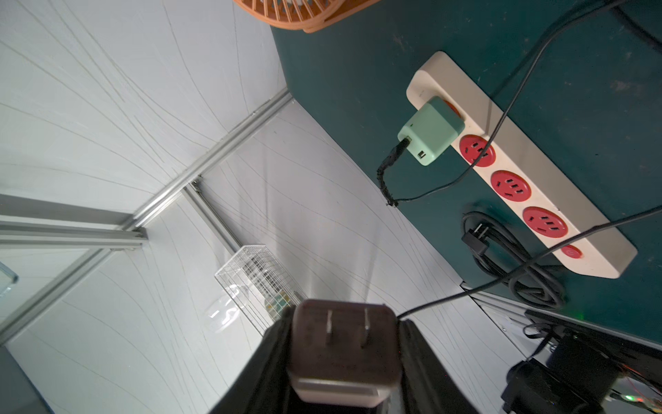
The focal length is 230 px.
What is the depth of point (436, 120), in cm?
21.1
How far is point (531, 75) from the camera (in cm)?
17.8
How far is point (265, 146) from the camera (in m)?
0.698
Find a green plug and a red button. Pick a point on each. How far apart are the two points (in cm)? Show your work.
Green plug: at (429, 130), depth ~ 21.1 cm
Red button: at (572, 251), depth ~ 21.8 cm
Difference across the image ~ 17.2 cm
Depth difference = 21.8 - 21.1 = 0.7 cm
Total distance = sqrt(difference across the image**2 + depth difference**2) = sqrt(17.2**2 + 0.7**2) = 17.2 cm
